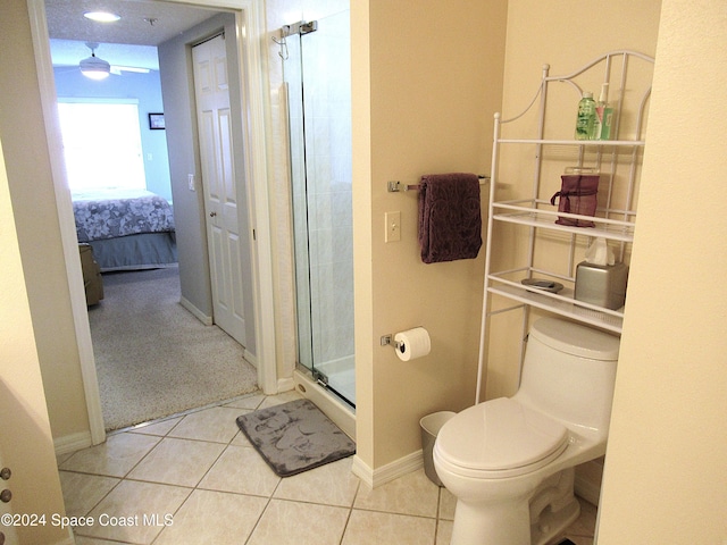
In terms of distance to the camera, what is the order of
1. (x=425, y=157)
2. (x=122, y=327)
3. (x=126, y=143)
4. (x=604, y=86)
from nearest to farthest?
1. (x=604, y=86)
2. (x=425, y=157)
3. (x=122, y=327)
4. (x=126, y=143)

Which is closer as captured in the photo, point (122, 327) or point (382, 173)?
point (382, 173)

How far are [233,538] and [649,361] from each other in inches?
65.1

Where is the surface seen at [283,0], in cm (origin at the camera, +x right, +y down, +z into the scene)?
(-42, -142, 266)

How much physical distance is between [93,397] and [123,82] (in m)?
6.95

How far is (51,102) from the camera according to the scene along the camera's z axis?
7.31ft

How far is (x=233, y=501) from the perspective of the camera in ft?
7.12

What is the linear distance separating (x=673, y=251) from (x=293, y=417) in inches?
88.2

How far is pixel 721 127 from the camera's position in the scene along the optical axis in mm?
867

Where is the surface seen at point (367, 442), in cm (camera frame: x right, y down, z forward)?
(2, 74, 223)

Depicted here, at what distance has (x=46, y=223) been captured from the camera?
2.30m

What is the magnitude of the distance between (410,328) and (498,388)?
2.11 ft

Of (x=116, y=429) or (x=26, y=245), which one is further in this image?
(x=116, y=429)

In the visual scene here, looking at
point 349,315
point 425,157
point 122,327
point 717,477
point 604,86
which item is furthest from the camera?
point 122,327

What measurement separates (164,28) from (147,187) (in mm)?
5165

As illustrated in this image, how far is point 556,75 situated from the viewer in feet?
6.53

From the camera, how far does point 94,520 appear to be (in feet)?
6.79

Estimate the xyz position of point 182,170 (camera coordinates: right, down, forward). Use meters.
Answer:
(-1.50, -0.84, 4.24)

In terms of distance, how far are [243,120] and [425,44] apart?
125 cm

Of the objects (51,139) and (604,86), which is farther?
(51,139)

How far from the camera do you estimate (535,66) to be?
2.07 meters

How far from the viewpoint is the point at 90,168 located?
815 centimetres

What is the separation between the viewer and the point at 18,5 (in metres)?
2.11
